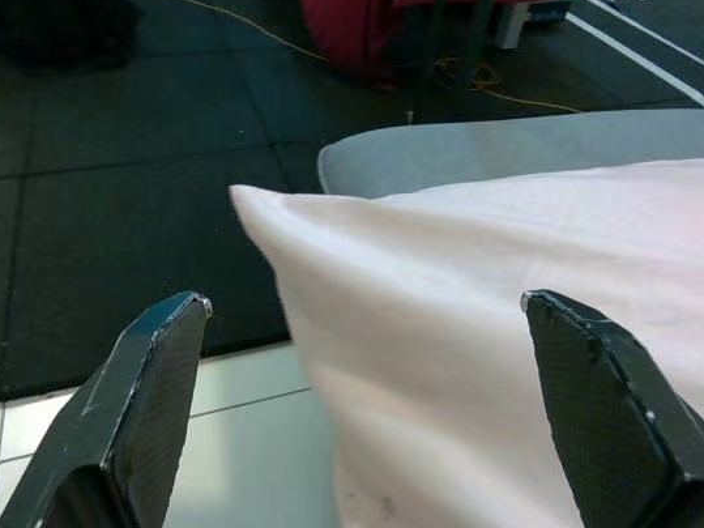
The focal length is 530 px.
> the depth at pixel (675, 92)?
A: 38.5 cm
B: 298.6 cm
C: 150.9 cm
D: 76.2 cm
C: 150.9 cm
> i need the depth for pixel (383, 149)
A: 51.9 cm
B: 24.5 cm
A: 51.9 cm
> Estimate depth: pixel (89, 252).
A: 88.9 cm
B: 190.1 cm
A: 88.9 cm
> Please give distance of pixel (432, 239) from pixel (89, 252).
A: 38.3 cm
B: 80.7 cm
B: 80.7 cm
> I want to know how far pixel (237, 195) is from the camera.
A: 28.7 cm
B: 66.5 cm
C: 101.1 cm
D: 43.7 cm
A: 28.7 cm
